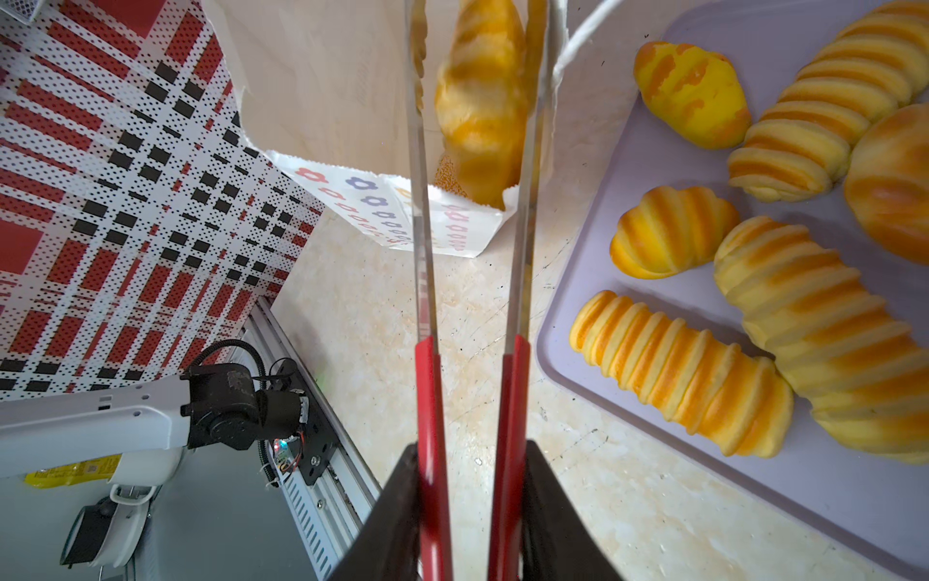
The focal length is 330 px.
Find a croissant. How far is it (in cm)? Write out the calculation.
Pixel: (714, 390)
Edges: (663, 415), (702, 331)
Apparent span = √((702 - 663)² + (415 - 331)²) = 93 px
Actual span ≈ 6.1 cm
Depth = focal length × actual span / apparent span = 330 × 6.1 / 93 = 21.6 cm
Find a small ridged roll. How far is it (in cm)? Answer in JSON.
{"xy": [672, 231], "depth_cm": 24.5}
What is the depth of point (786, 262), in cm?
20.1
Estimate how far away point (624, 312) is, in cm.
25.5
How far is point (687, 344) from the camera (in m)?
0.226
